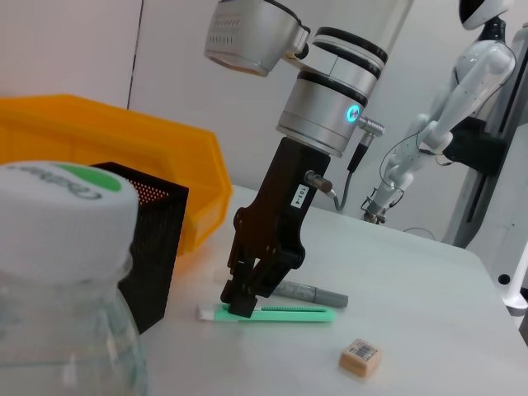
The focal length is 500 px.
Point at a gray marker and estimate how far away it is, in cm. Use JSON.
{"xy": [286, 289], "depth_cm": 47.4}
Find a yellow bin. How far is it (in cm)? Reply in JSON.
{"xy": [58, 127], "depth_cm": 43.9}
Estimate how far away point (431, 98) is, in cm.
207.7
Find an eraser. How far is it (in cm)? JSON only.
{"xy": [360, 359], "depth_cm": 37.9}
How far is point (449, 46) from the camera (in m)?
2.032
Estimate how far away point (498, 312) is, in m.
0.558
